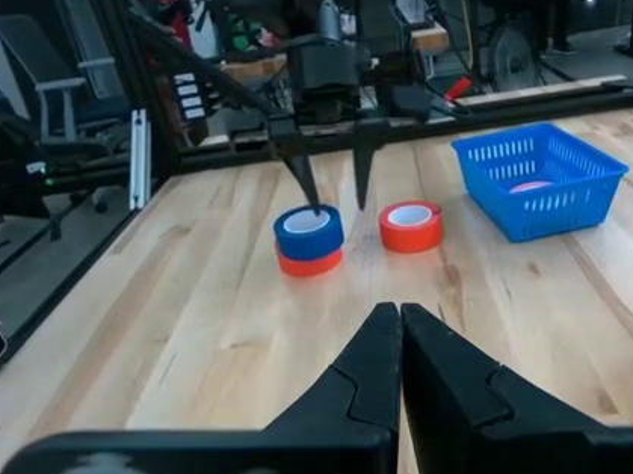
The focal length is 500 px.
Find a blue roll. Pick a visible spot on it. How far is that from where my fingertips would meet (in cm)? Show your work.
Where the fingertips would meet: at (410, 332), depth ≈ 10.9 cm
Blue roll: at (308, 231), depth ≈ 42.9 cm
Forward = object depth − fingertip depth = 42.9 − 10.9 = 32.0 cm
Right of the fingertips ≈ -5.7 cm
Down from the fingertips ≈ -3.3 cm
Straight-line distance = √(forward² + right² + down²) = √(32.0² + (-5.7)² + (-3.3)²) = 32.7 cm
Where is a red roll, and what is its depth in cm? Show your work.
Position in the image: (413, 225)
Opposite edges: (379, 227), (443, 227)
Size in pixels = 443 − 379 = 64 px
Real size ≈ 5.9 cm
Depth = focal length × real size ÷ size in pixels = 500 × 5.9 ÷ 64 = 46.1 cm
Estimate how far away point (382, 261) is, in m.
0.458
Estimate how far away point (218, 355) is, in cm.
37.7
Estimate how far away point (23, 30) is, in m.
2.991
